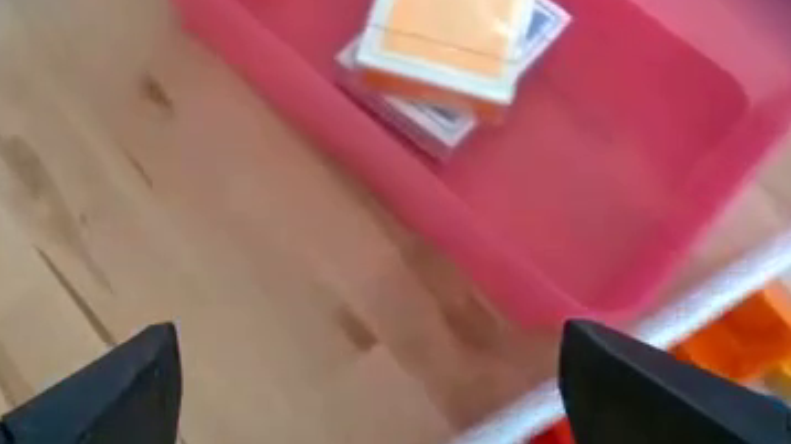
Compared with the fingertips, the pink tray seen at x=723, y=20 sits off to the side by 7.0 inches right.
Looking through the wrist camera, the vertical separation between the gripper's forward line and the pink tray is 1.4 inches up.
